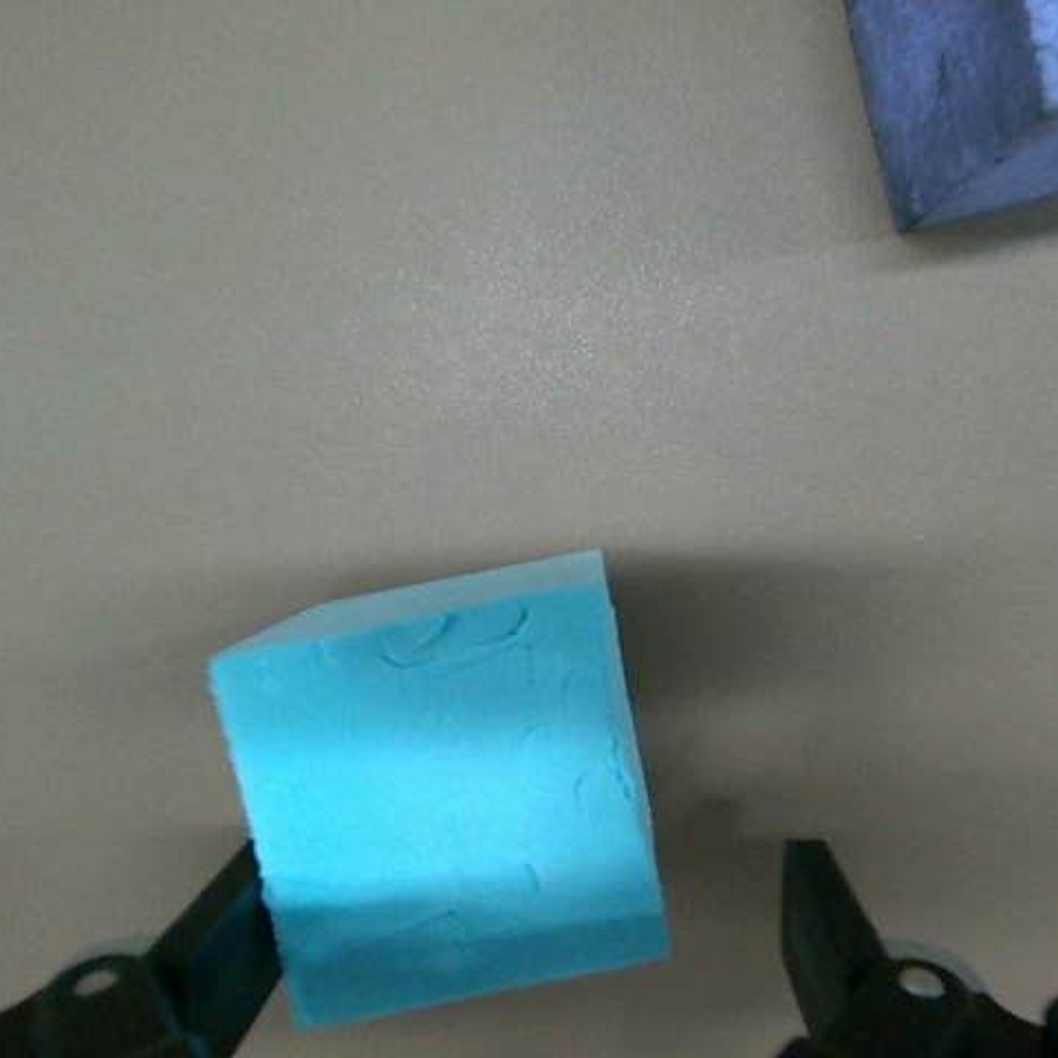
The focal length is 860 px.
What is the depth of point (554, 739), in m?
0.126
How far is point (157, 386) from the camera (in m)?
0.177
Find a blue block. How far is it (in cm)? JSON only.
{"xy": [435, 748], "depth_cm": 12.5}
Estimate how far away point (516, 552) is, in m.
0.181
